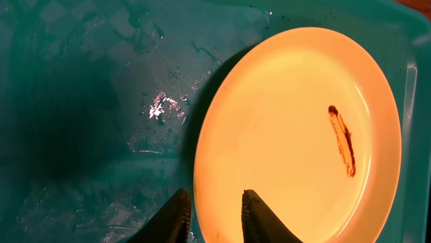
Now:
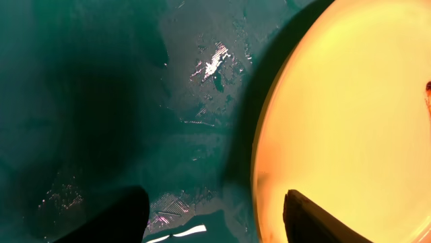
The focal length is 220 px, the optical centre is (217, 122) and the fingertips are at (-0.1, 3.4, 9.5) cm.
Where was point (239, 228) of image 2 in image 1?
[186, 234]
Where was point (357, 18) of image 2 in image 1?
[264, 67]
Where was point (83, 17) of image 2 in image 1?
[50, 77]
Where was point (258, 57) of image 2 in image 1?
[192, 99]
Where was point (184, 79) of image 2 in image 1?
[132, 118]
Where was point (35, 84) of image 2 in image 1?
[9, 128]
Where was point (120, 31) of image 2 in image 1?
[80, 85]
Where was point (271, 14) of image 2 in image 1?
[198, 67]
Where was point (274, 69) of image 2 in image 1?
[204, 106]
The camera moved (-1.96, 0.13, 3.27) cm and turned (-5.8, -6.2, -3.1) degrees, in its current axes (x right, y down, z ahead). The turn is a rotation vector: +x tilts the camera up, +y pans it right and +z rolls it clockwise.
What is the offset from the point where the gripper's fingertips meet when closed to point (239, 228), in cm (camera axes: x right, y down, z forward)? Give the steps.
In image 1: (186, 234)
Lens distortion: small
Without the rotation = (186, 234) rotated by (5.8, 6.2, 3.1) degrees = (206, 205)
Shift in x = 206 - 239 = -33 px
Pixels from centre = 206 - 217 = -11 px
Depth = (focal length · move right - pixels from centre · move ahead) / shift = (220 · (-1.96) - (-11) · 3.27) / (-33) = (-431.2 - (-35.97)) / (-33) = -395.23 / (-33) = 12.0 cm
Right of the camera = (x - centre x) · depth / focal length = (239 - 217) · 12.0 / 220 = 1.2 cm
Down from the camera = (y - centre y) · depth / focal length = (228 - 122) · 12.0 / 220 = 5.8 cm
Offset = (right, down, depth) - fingertips = (1.2, 5.8, 12.0) - (-0.1, 3.4, 9.5) = (1.3, 2.4, 2.5) cm
Between the fingers? no
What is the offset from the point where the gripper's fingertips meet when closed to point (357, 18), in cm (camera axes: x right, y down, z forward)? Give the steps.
In image 1: (264, 67)
Lens distortion: small
Without the rotation = (264, 67) rotated by (5.8, 6.2, 3.1) degrees = (295, 44)
Shift in x = 295 - 357 = -62 px
Pixels from centre = 295 - 217 = 78 px
Depth = (focal length · move right - pixels from centre · move ahead) / shift = (220 · (-1.96) - 78 · 3.27) / (-62) = (-431.2 - 255.06) / (-62) = -686.26 / (-62) = 11.1 cm
Right of the camera = (x - centre x) · depth / focal length = (357 - 217) · 11.1 / 220 = 7.1 cm
Down from the camera = (y - centre y) · depth / focal length = (18 - 122) · 11.1 / 220 = -5.2 cm
Offset = (right, down, depth) - fingertips = (7.1, -5.2, 11.1) - (-0.1, 3.4, 9.5) = (7.2, -8.6, 1.6) cm
Between the fingers? no
